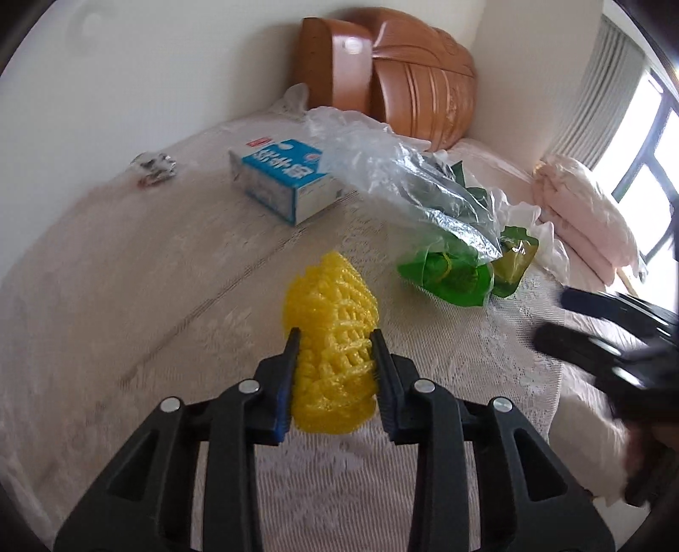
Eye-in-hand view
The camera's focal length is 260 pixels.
Input: Which of point (402, 124) or point (151, 219) is the shorter distance from the camera?
[A] point (151, 219)
[B] point (402, 124)
Output: [A] point (151, 219)
Input: farther from camera: point (538, 277) than point (473, 296)?
[A] Yes
[B] No
Output: [A] Yes
Input: How far apart, point to point, are point (166, 182) and point (151, 219)?
[A] 10.5 cm
[B] 6.7 cm
Output: [B] 6.7 cm
Input: Given point (228, 327) and point (166, 182), return the one farther from the camera.
[A] point (166, 182)
[B] point (228, 327)
Output: [A] point (166, 182)
Input: Is point (168, 375) out past 7 cm from the camera?
[A] No
[B] Yes
Output: [B] Yes
